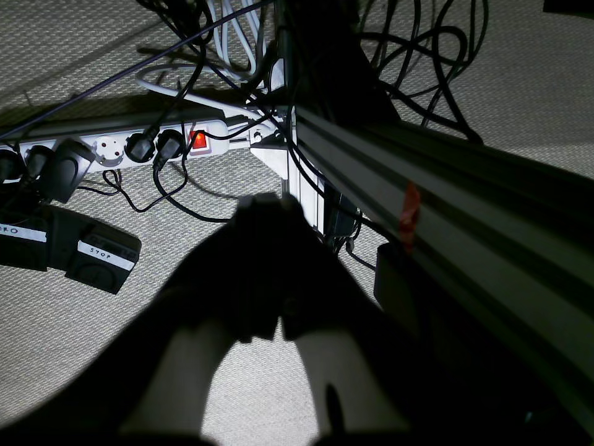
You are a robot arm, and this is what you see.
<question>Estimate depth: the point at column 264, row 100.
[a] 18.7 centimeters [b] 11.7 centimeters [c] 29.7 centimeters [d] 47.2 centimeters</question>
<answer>d</answer>
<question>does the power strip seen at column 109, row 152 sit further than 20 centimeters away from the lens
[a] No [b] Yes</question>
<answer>b</answer>
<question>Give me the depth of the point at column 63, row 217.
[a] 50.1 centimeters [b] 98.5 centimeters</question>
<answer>a</answer>
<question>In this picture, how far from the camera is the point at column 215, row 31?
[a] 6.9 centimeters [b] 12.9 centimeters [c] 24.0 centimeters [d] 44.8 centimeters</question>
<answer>d</answer>
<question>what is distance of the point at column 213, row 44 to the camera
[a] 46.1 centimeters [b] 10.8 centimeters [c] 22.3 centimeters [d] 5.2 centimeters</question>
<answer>a</answer>
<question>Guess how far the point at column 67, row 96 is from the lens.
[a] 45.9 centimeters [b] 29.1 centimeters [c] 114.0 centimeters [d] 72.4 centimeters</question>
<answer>a</answer>
